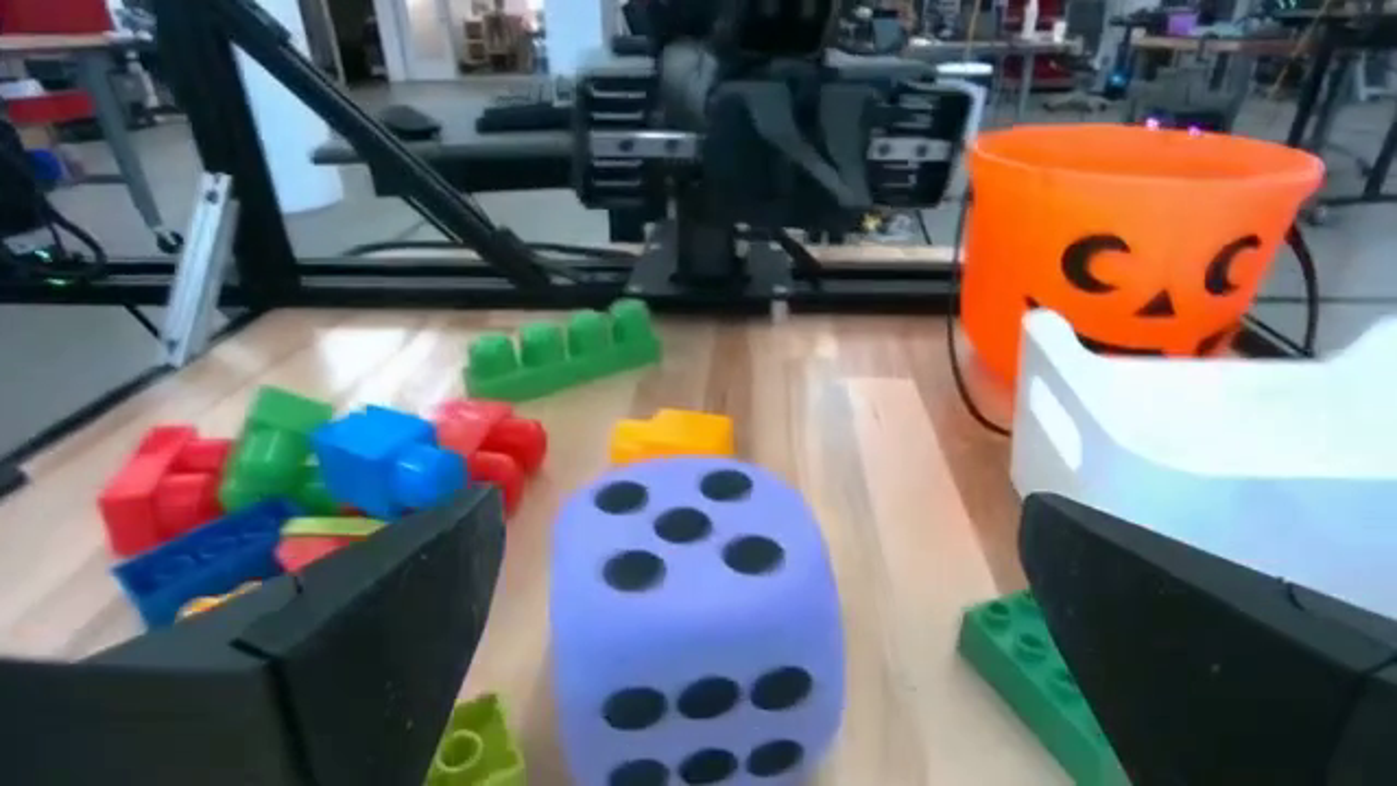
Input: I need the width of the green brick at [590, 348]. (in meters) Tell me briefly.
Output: The width of the green brick at [590, 348] is 0.039 meters.
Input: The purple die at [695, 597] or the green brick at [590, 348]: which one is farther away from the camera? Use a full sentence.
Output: Checking the purple die at [695, 597] against the green brick at [590, 348], the farther from the camera turns out to be the green brick.
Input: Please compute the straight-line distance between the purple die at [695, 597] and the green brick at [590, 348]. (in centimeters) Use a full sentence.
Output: The purple die at [695, 597] and the green brick at [590, 348] sit about 29.4 centimeters from each other.
